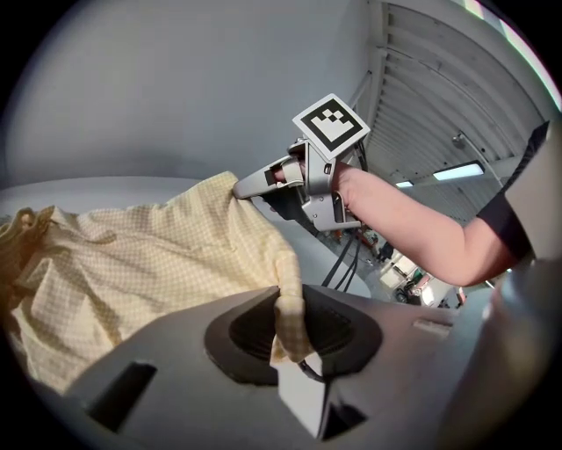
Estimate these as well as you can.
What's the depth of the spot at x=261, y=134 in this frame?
24.6 in
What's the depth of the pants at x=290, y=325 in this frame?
3.7 in
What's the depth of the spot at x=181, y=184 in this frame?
12.3 in
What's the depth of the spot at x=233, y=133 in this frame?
19.5 in
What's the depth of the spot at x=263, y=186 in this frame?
6.4 in
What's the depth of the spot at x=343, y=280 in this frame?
11.2 in
